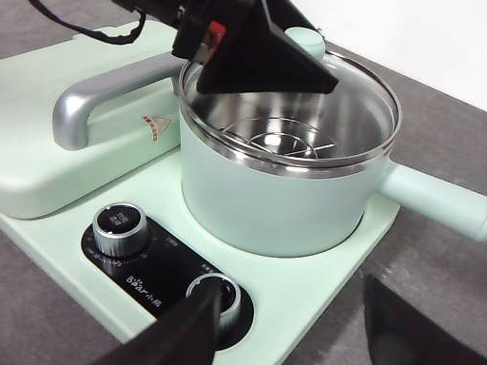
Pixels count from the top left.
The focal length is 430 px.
| the small mint-green steamer at pixel (284, 168) depth estimate | 9.9 inches |
